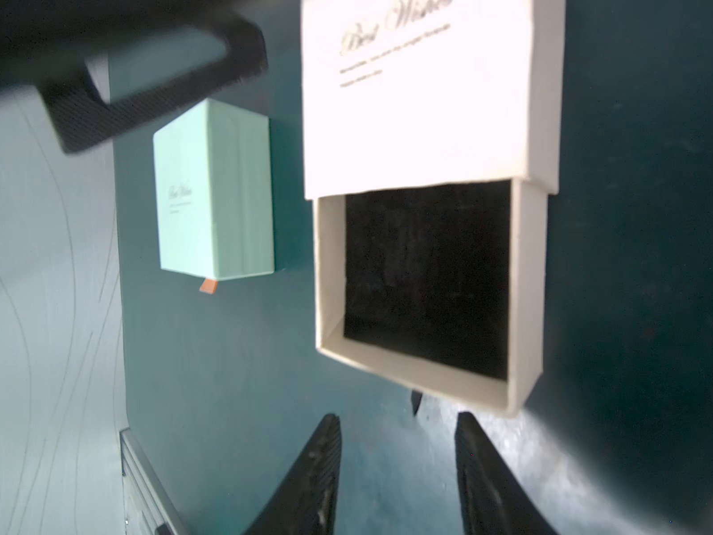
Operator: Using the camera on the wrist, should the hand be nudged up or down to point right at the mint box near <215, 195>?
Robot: up
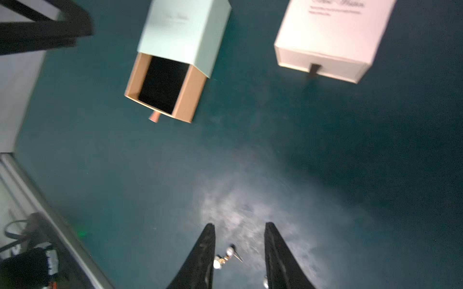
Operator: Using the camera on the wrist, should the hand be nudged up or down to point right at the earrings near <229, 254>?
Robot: down
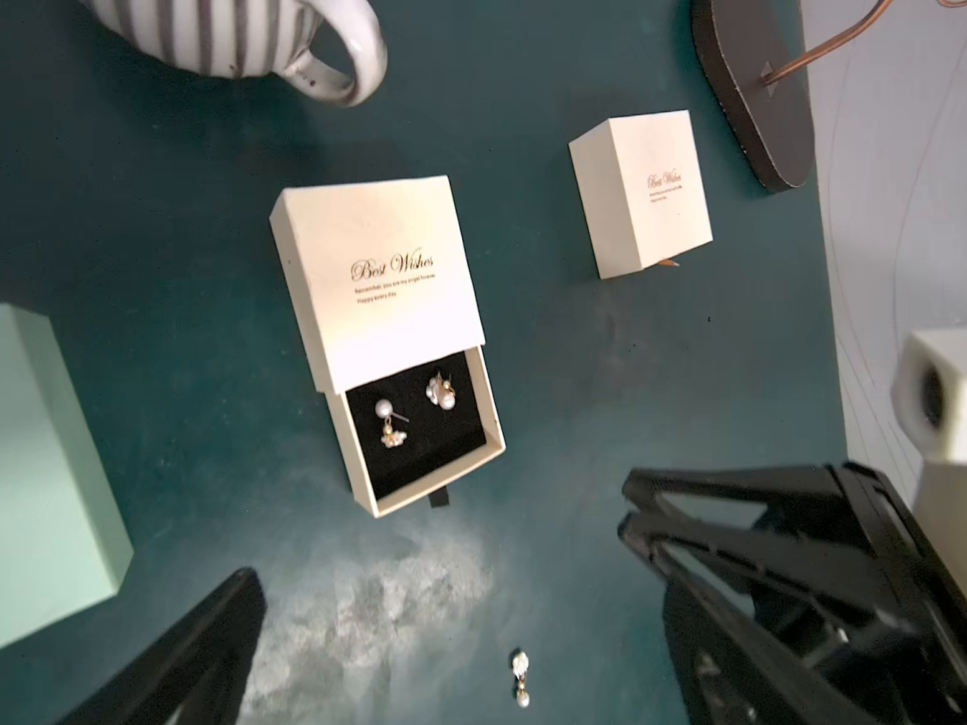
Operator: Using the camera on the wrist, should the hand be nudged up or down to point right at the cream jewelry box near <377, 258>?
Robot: up
